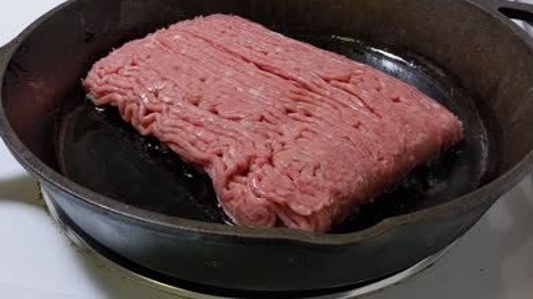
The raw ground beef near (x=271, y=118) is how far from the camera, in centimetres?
Its depth is about 50.2 centimetres.
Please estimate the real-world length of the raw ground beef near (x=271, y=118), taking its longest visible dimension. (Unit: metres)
0.205 metres.
